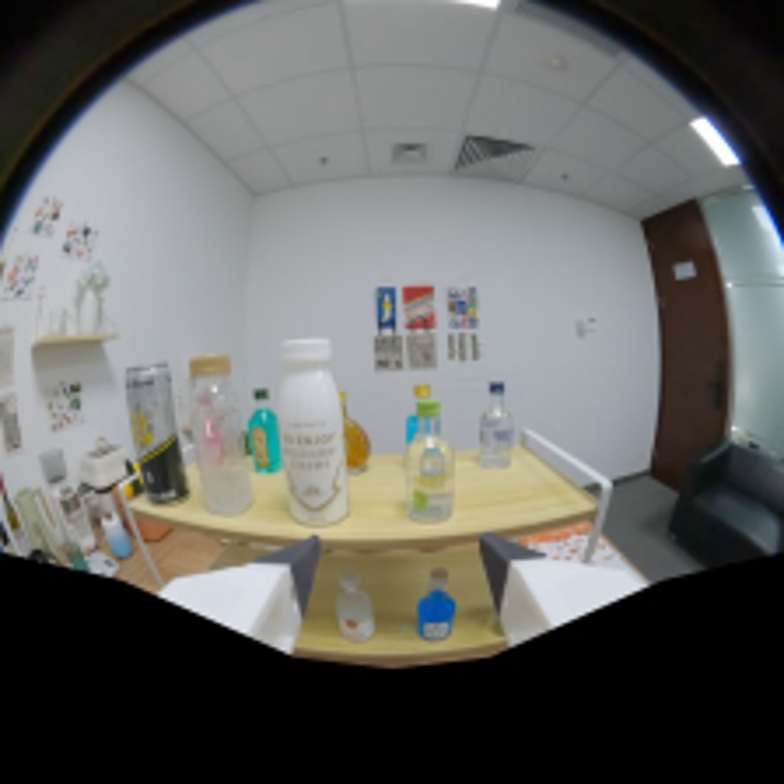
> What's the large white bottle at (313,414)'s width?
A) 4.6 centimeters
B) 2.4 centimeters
A) 4.6 centimeters
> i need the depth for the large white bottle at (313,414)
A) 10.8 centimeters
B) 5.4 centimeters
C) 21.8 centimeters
C) 21.8 centimeters
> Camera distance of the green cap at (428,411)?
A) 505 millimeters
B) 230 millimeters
B) 230 millimeters
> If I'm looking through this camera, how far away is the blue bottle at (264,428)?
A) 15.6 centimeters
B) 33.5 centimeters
B) 33.5 centimeters
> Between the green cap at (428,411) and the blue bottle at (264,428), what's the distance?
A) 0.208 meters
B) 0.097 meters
A) 0.208 meters
